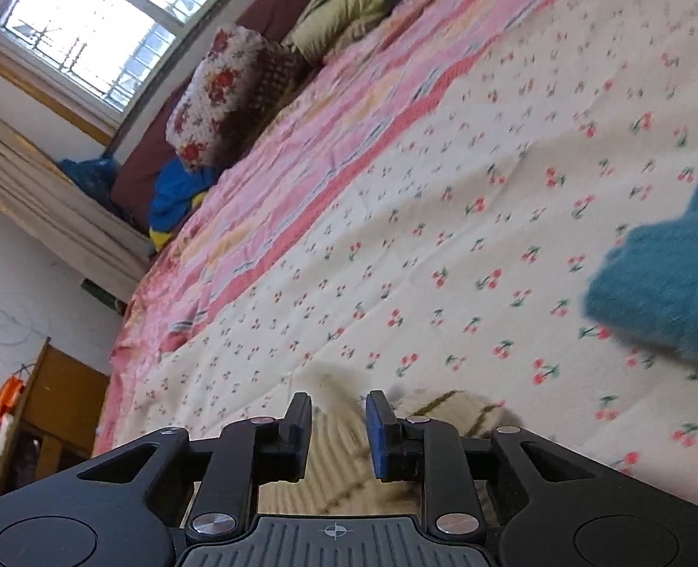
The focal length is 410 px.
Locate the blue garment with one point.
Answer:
(697, 263)

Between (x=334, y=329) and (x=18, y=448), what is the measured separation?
1354mm

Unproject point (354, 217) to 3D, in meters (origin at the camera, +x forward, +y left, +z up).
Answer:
(0.442, -0.006, 0.071)

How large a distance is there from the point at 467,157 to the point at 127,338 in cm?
100.1

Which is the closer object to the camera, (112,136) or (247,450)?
(247,450)

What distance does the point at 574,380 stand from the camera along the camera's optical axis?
0.607 feet

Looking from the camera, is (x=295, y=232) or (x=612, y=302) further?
(x=295, y=232)

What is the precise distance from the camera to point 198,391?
1.589 feet

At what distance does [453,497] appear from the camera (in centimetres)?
6.2

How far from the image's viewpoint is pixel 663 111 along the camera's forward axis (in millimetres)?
208

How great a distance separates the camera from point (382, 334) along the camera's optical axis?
1.033ft

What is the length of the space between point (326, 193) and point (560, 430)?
1.370 ft

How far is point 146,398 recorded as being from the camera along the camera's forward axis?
1.761 ft

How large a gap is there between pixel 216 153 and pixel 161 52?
1064mm

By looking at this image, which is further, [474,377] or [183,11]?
[183,11]

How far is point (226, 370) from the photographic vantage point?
464mm

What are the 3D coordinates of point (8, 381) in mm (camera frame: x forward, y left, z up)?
(1216, 1367, -380)

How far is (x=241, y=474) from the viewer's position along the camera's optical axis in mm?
68
